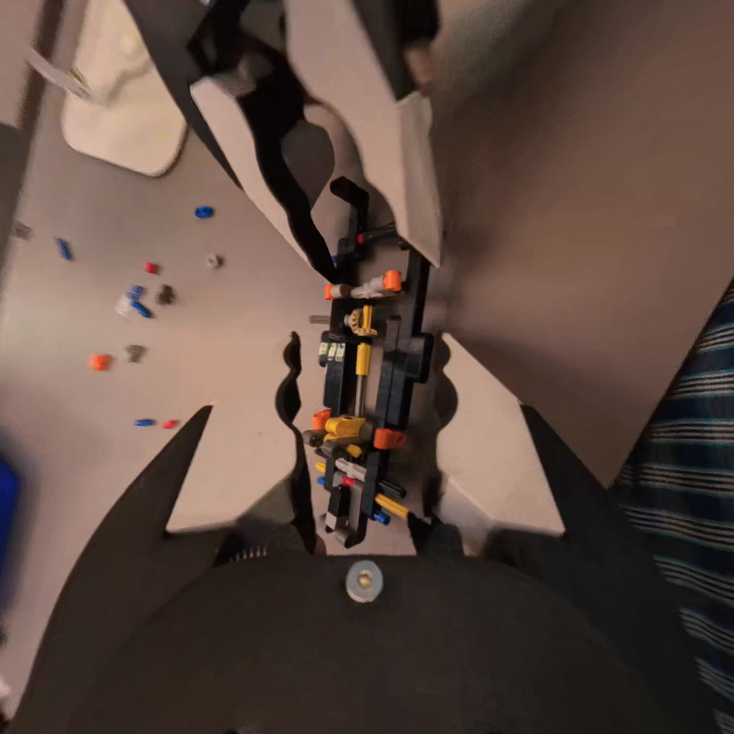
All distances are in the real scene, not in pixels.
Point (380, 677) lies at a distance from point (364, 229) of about 185 millimeters.
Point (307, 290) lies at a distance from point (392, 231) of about 71 millimeters.
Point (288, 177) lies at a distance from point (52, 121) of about 360 millimeters.
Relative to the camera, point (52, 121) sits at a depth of 312 millimeters.
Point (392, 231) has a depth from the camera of 160 millimeters.
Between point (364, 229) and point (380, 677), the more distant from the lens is point (364, 229).
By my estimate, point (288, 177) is 150 millimeters from the camera.
